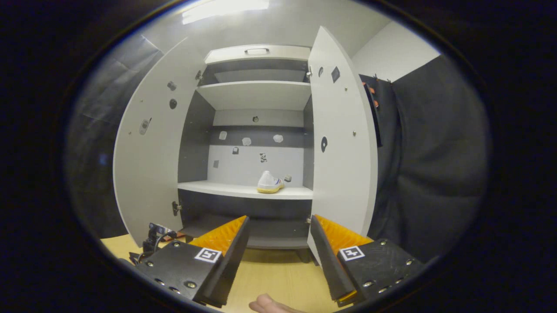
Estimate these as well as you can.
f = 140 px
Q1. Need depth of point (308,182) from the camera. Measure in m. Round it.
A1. ~0.55 m.

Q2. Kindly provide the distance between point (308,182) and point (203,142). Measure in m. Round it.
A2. ~0.54 m.

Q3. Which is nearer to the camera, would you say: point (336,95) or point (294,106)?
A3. Point (336,95).

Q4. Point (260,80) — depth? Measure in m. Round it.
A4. ~0.64 m.

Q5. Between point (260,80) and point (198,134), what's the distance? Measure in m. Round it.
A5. ~0.46 m.

